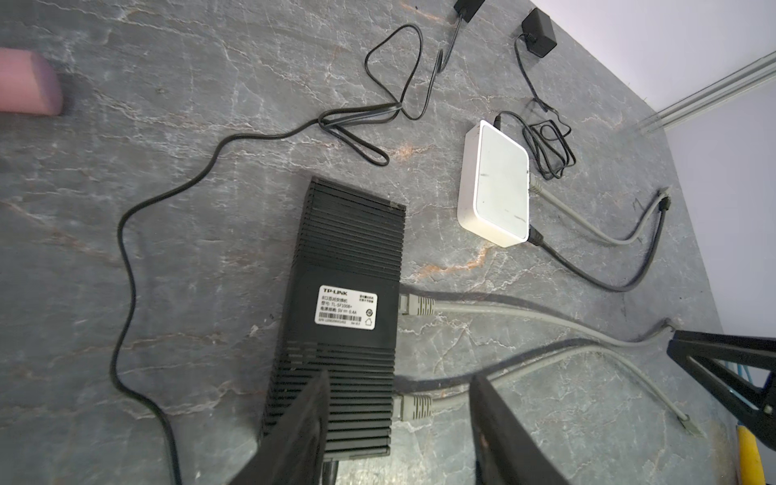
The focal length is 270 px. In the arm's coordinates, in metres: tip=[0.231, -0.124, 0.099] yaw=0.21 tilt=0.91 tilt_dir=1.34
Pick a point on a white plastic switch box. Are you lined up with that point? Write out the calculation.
White plastic switch box: pixel (494, 170)
Where the gripper would land, going straight down: (320, 371)
Error right in the image: about 0.144 m
Error up in the image: about 0.158 m
Image right, in the arm's axes = (cos(yaw), sin(yaw)) = (cos(0.21), sin(0.21)) = (0.978, 0.208)
Image up, in the arm's axes = (-sin(yaw), cos(yaw)) = (-0.208, 0.978)
Move = error right * image right + error up * image up = 0.144 * (0.978, 0.208) + 0.158 * (-0.208, 0.978) = (0.108, 0.184) m
Target = tip + move = (0.231, -0.124) + (0.108, 0.184) = (0.339, 0.060) m
Distance to move = sqrt(0.108^2 + 0.184^2) = 0.213 m
Lined up (within 0.02 m)? 0.213 >= 0.02, so no
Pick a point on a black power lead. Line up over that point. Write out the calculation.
Black power lead: pixel (534, 236)
Where the gripper would land, going straight down: (320, 371)
Error right in the image: about 0.204 m
Error up in the image: about 0.110 m
Image right, in the arm's axes = (cos(yaw), sin(yaw)) = (cos(0.21), sin(0.21)) = (0.978, 0.208)
Image up, in the arm's axes = (-sin(yaw), cos(yaw)) = (-0.208, 0.978)
Move = error right * image right + error up * image up = 0.204 * (0.978, 0.208) + 0.110 * (-0.208, 0.978) = (0.177, 0.150) m
Target = tip + move = (0.231, -0.124) + (0.177, 0.150) = (0.408, 0.026) m
Distance to move = sqrt(0.177^2 + 0.150^2) = 0.232 m
Lined up to begin with (within 0.02 m)? 0.232 >= 0.02, so no
